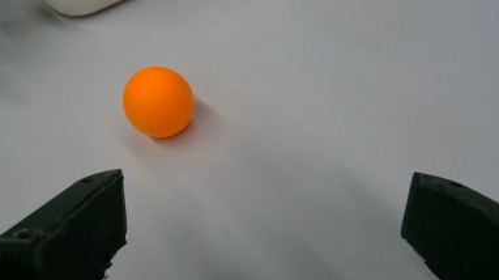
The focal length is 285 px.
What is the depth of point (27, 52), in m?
0.24
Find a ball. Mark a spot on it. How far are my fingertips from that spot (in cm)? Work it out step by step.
Where the fingertips would meet: at (256, 179), depth ≈ 11.2 cm
Ball: at (158, 100), depth ≈ 14.7 cm
Forward = object depth - fingertip depth = 14.7 - 11.2 = 3.5 cm
Right of the fingertips ≈ -4.8 cm
Down from the fingertips ≈ -3.8 cm
Straight-line distance = √(forward² + right² + down²) = √(3.5² + (-4.8)² + (-3.8)²) = 7.1 cm
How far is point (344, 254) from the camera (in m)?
0.12
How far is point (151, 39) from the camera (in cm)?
23.7
